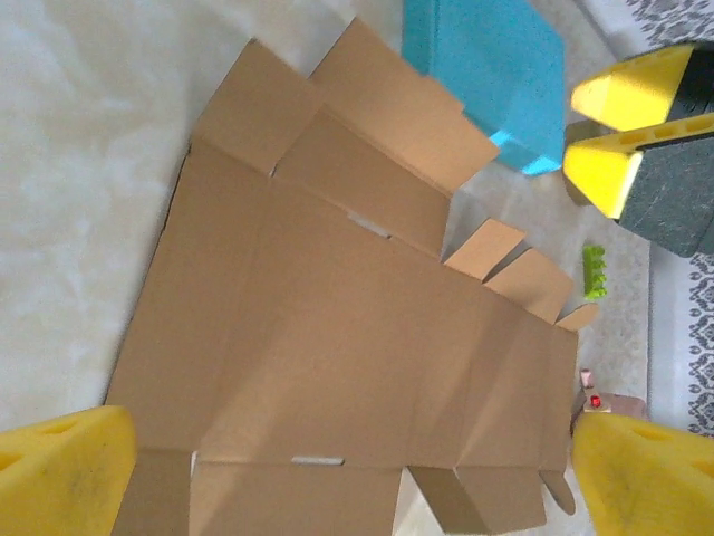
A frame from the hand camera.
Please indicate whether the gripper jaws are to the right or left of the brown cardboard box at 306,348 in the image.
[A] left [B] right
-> [B]
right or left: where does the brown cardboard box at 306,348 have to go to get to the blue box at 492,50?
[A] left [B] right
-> [B]
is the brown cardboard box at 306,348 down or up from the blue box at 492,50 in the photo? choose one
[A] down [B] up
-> [A]
